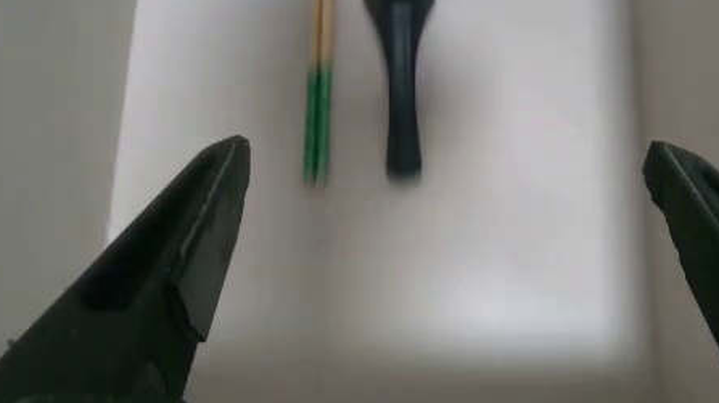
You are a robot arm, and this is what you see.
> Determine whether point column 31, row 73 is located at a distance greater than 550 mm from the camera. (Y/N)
N
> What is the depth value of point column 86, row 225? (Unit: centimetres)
Around 31.2 cm.
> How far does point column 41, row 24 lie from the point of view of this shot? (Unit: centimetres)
Around 26.3 cm.
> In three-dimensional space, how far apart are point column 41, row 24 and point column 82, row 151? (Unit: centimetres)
~7.1 cm
